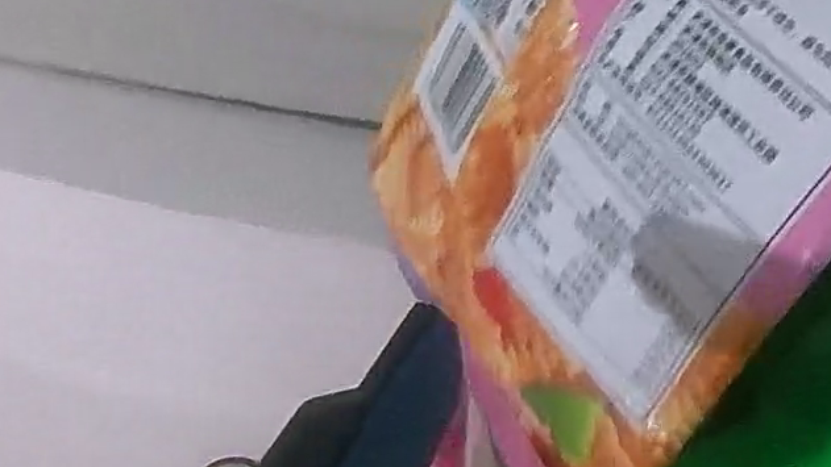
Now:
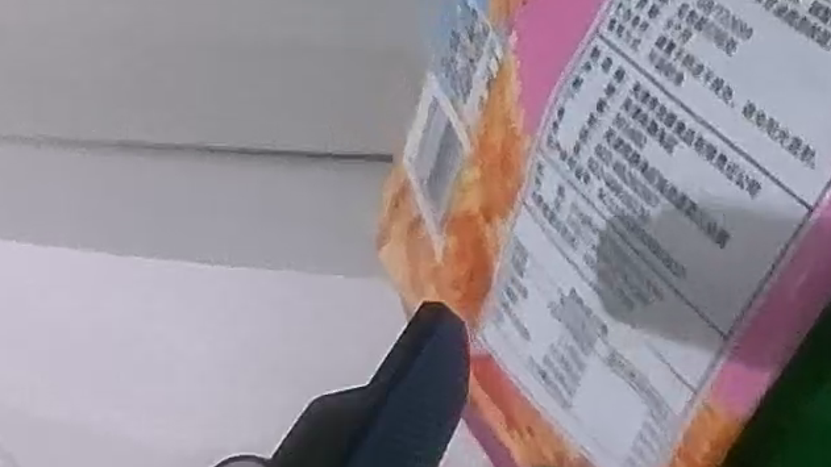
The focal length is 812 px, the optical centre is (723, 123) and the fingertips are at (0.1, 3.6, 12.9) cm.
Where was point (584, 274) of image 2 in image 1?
[621, 185]
